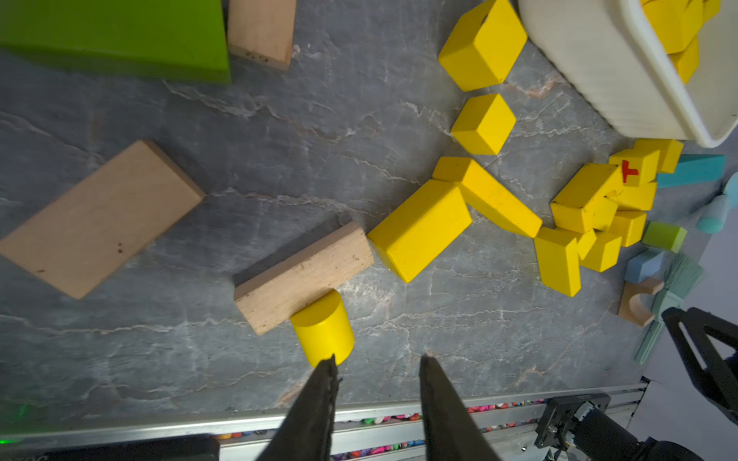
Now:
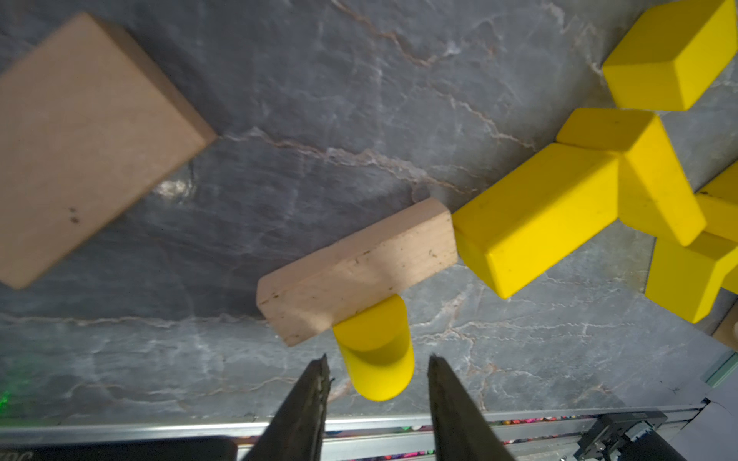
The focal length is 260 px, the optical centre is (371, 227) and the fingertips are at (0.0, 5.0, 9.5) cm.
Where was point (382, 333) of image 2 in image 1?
[326, 320]
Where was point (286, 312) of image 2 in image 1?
[255, 307]
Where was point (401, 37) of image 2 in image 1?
[317, 129]
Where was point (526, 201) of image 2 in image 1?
[409, 217]
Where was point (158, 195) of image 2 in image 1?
[167, 234]
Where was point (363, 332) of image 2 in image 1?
[312, 320]
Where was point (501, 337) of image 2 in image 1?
[431, 326]
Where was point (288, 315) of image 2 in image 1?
[256, 309]
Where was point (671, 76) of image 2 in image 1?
[479, 137]
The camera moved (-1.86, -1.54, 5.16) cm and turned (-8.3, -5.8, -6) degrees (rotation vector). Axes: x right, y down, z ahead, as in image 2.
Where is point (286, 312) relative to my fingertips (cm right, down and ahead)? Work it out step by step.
In image 1: (255, 307)
Lens distortion: small
With the camera's turn undone = (255, 307) rotated by (8.3, 5.8, 6) degrees = (283, 255)
Parallax in y = 255 − 312 = -57 px
Pixels from centre = 255 − 227 = 28 px
Depth = (focal length × move down − pixels from centre × move ahead) ÷ parallax = (260 × (-1.54) − 28 × 5.16) ÷ (-57) = (-400.4 − 144.48) ÷ (-57) = -544.88 ÷ (-57) = 9.6 cm
Right of the camera ≈ -3.1 cm
Down from the camera ≈ 2.9 cm
From the fingertips = (right, down, depth) − fingertips = (-3.1, 2.9, 9.6) − (0.0, 5.0, 9.5) = (-3.1, -2.1, 0.1) cm
Would the fingertips close on that exact spot? no
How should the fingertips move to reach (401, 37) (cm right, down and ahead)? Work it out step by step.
In image 1: (317, 129)
Lens distortion: small
With the camera's turn undone = (317, 129) rotated by (8.3, 5.8, 6) degrees = (354, 81)
Parallax in x = 354 − 401 = -47 px
Pixels from centre = 354 − 371 = -17 px
Depth = (focal length × move right − pixels from centre × move ahead) ÷ parallax = (260 × (-1.86) − (-17) × 5.16) ÷ (-47) = (-483.6 − (-87.72)) ÷ (-47) = -395.88 ÷ (-47) = 8.4 cm
Right of the camera ≈ 1.0 cm
Down from the camera ≈ -5.8 cm
From the fingertips = (right, down, depth) − fingertips = (1.0, -5.8, 8.4) − (0.0, 5.0, 9.5) = (1.0, -10.8, -1.1) cm
Would the fingertips close on that exact spot? no
